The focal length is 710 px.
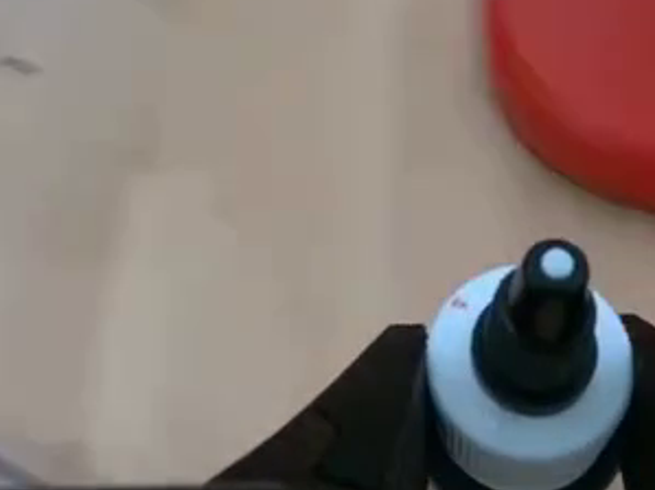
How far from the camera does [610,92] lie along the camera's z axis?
0.19 metres

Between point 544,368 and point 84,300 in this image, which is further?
point 84,300

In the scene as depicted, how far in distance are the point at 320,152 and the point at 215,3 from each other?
87 millimetres

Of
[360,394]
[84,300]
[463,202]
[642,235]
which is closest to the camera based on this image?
[360,394]

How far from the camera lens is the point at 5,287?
0.842 feet

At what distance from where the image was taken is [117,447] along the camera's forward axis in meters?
0.22

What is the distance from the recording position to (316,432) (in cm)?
6.9

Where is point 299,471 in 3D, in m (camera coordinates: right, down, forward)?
(-0.002, 0.019, 0.062)

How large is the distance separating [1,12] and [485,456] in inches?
12.10

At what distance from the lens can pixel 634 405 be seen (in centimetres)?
8.4

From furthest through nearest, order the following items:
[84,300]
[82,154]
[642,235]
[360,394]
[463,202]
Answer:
[82,154], [84,300], [463,202], [642,235], [360,394]

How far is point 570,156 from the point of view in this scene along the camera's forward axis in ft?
0.63

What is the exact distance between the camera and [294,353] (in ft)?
0.70

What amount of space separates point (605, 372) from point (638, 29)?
0.469 feet

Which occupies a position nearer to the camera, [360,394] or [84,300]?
[360,394]

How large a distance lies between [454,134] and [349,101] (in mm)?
40

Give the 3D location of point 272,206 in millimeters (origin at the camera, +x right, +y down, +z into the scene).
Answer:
(-17, -13, 237)

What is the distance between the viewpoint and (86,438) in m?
0.22

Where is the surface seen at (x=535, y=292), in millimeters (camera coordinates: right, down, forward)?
(22, 5, 74)

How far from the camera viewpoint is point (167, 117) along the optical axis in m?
0.27

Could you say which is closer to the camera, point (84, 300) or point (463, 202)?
point (463, 202)

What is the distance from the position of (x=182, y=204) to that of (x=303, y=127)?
4.8 centimetres

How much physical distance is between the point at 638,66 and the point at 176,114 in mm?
161
